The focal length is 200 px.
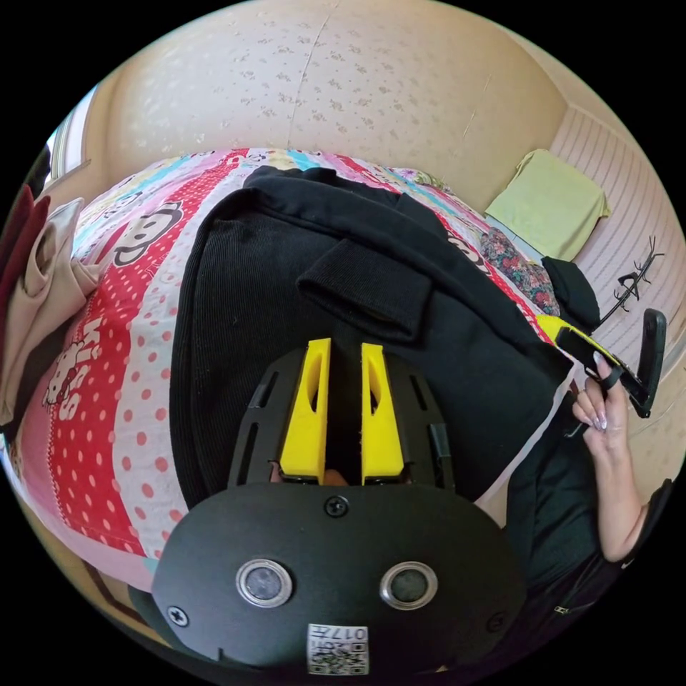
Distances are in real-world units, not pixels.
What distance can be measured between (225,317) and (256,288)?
0.041m

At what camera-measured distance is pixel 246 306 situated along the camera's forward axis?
0.151 meters

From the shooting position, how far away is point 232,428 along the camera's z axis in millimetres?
100

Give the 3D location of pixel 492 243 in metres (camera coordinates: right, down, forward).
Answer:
(0.463, -0.333, 0.479)

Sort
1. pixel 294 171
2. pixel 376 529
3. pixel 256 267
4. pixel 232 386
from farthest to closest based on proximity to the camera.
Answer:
pixel 294 171
pixel 256 267
pixel 232 386
pixel 376 529

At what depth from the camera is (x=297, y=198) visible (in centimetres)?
23.3

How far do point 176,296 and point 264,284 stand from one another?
91 millimetres

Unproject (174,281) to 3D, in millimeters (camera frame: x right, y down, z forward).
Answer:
(-178, -72, 160)

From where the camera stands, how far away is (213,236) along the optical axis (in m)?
0.187

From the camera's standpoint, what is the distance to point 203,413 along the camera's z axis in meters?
0.097

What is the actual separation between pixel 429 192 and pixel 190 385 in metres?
1.519

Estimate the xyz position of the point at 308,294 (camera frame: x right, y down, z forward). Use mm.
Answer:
(-34, -51, 181)

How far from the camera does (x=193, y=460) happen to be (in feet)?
0.267

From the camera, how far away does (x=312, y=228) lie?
0.236 metres

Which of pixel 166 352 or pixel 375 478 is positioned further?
pixel 166 352

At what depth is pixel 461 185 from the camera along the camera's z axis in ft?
4.484

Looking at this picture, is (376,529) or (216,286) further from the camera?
(216,286)

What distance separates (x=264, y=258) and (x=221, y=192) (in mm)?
336

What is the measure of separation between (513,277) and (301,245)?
2.040 feet

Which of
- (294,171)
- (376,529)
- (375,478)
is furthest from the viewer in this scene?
(294,171)

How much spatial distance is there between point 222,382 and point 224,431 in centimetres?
3.1

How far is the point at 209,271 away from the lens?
15.8 cm

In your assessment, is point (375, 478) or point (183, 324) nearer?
point (375, 478)
